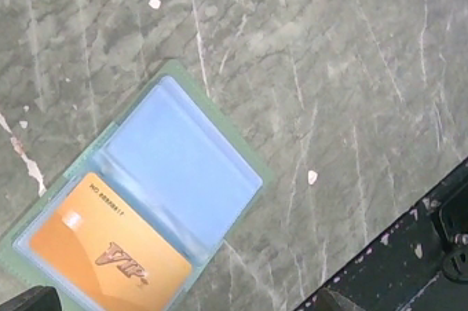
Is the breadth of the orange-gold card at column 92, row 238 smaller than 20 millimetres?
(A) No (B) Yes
A
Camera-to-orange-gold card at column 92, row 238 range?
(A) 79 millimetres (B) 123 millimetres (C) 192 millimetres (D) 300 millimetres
D
